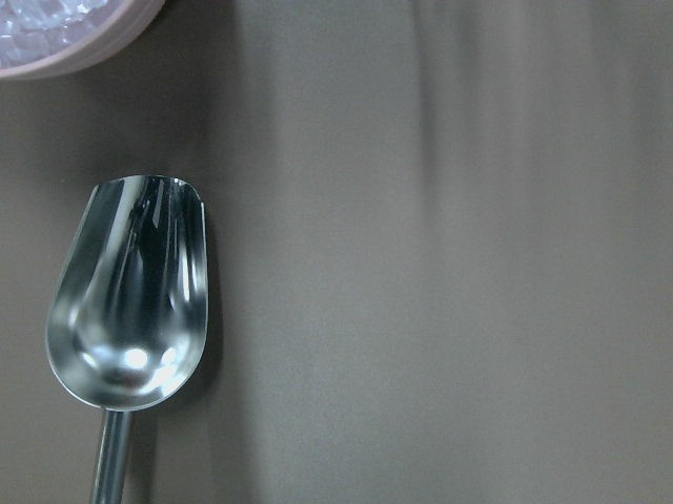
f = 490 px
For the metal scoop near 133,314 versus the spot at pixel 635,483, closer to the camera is the metal scoop near 133,314.
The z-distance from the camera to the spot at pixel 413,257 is 33 centimeters.
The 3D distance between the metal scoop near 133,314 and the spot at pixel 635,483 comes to 38 centimeters.
